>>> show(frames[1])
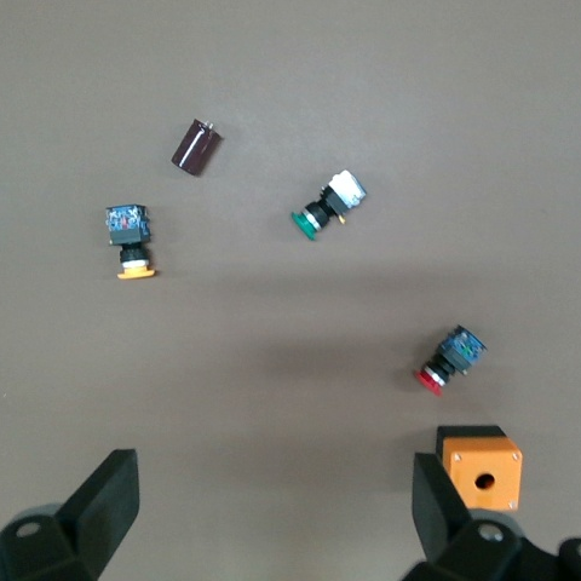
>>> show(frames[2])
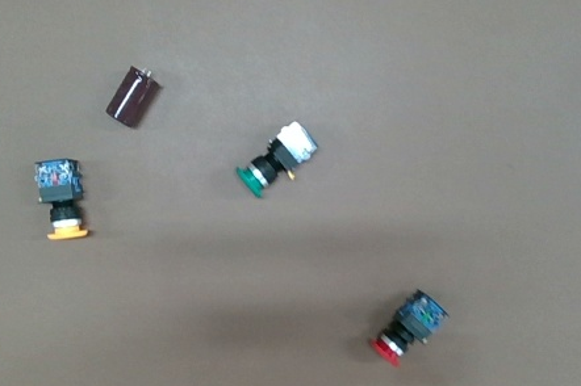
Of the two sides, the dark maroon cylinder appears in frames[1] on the left.
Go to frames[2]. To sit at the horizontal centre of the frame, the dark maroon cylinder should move right.
